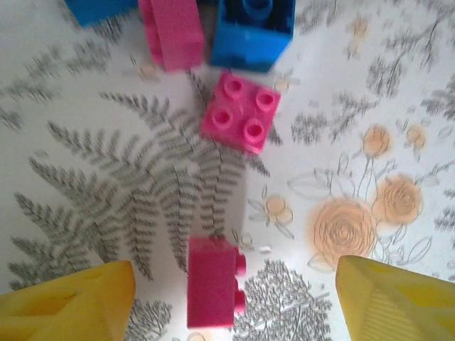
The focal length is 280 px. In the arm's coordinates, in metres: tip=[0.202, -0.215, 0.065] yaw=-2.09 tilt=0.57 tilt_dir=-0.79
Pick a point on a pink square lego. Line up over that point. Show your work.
Pink square lego: at (240, 112)
Where the gripper would land: (226, 259)
Error right in the picture ≈ 0.010 m
Error up in the picture ≈ 0.065 m
Picture right, in the arm's axes = (cos(yaw), sin(yaw)) = (cos(-2.09), sin(-2.09)) = (-0.496, -0.868)
Picture up, in the arm's axes = (-sin(yaw), cos(yaw)) = (0.868, -0.496)
Move = error right × picture right + error up × picture up = 0.010 × (-0.496, -0.868) + 0.065 × (0.868, -0.496) = (0.051, -0.041) m
Goal = tip + move = (0.202, -0.215) + (0.051, -0.041) = (0.253, -0.256) m
Length of the move = √(0.051² + (-0.041)²) = 0.065 m
Already lined up (within 0.02 m)? 0.065 ≥ 0.02, so no
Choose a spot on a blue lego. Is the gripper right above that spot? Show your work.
Blue lego: at (252, 32)
Where the gripper would land: (226, 259)
Error right in the picture ≈ 0.010 m
Error up in the picture ≈ 0.092 m
Picture right, in the arm's axes = (cos(yaw), sin(yaw)) = (cos(-2.09), sin(-2.09)) = (-0.496, -0.868)
Picture up, in the arm's axes = (-sin(yaw), cos(yaw)) = (0.868, -0.496)
Move = error right × picture right + error up × picture up = 0.010 × (-0.496, -0.868) + 0.092 × (0.868, -0.496) = (0.075, -0.054) m
Goal = tip + move = (0.202, -0.215) + (0.075, -0.054) = (0.277, -0.269) m
Length of the move = √(0.075² + (-0.054)²) = 0.092 m
Lined up (within 0.02 m)? 0.092 ≥ 0.02, so no
